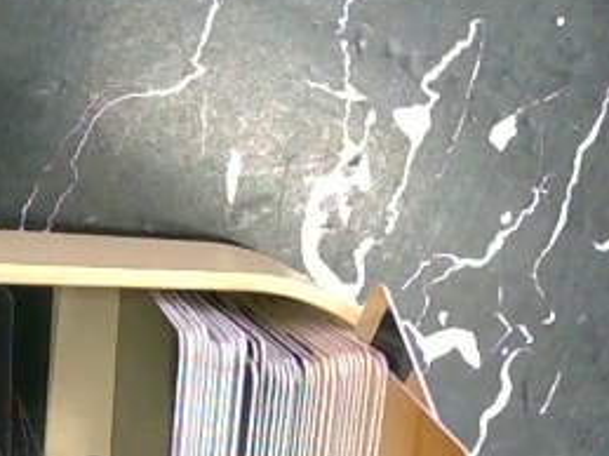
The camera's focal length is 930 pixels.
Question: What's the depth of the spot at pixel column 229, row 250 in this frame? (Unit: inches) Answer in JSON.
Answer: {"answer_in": 6.9}

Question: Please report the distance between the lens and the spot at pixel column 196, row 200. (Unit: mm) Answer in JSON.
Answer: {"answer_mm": 187}

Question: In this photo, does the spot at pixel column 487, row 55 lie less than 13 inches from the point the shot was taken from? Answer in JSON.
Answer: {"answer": true}

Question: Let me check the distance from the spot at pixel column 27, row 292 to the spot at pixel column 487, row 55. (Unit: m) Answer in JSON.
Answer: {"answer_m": 0.104}

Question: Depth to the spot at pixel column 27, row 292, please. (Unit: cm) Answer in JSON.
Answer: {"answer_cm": 17.1}

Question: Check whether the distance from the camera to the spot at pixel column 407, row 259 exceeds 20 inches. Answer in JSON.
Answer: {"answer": false}

